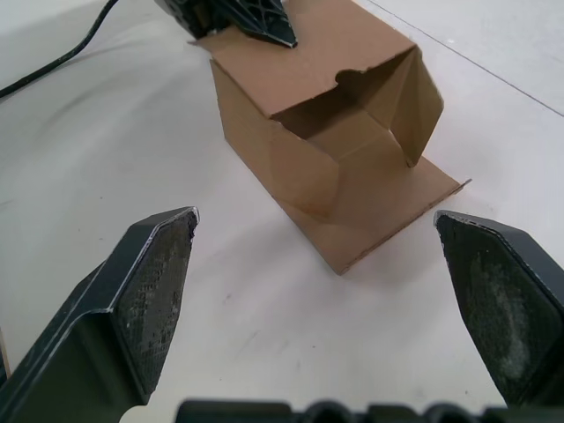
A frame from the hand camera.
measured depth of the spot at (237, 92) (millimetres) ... 189
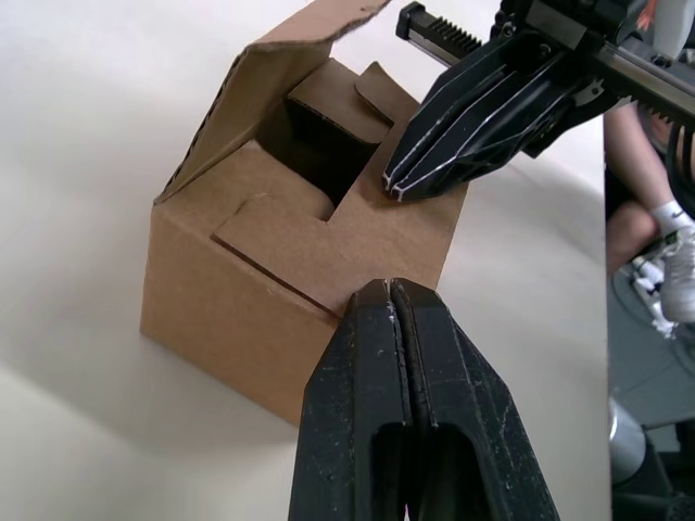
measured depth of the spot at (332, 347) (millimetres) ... 76
